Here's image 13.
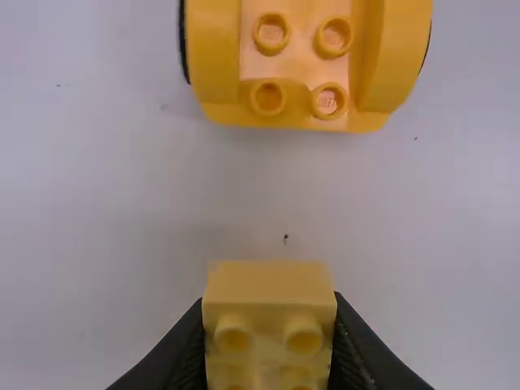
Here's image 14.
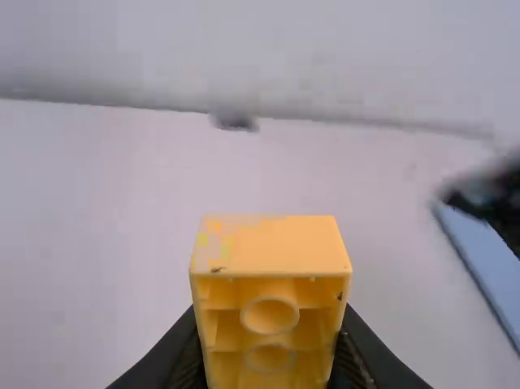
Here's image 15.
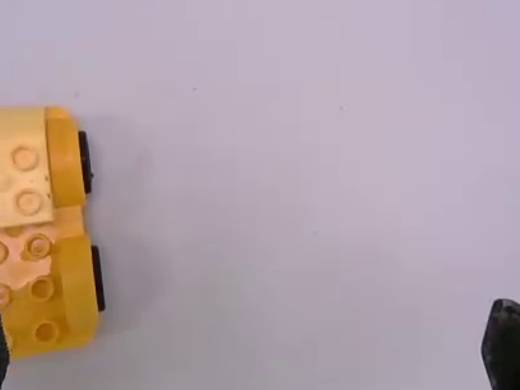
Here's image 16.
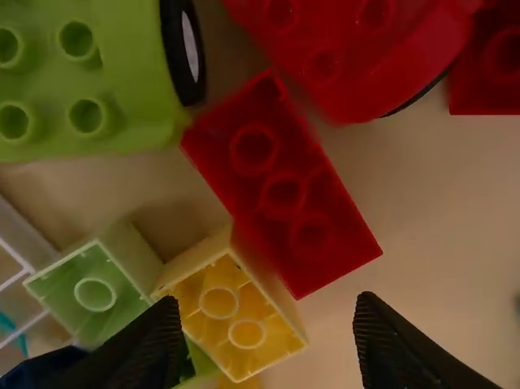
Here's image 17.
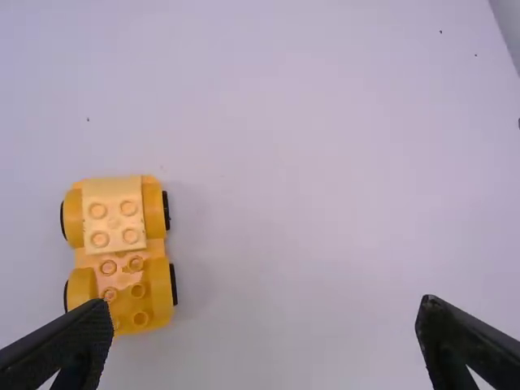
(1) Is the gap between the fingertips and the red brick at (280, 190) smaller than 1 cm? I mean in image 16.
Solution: No.
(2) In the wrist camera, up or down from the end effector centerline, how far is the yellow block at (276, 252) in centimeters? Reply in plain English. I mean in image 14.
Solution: Move 3.1 cm up.
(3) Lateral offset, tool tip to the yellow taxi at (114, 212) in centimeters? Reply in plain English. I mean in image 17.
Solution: It's 8.4 cm to the left.
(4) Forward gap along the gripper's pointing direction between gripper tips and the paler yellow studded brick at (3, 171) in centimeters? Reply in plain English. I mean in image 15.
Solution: Estimated 8.5 cm.
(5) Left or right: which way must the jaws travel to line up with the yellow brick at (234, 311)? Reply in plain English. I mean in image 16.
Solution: It's left for the yellow brick at (234, 311).
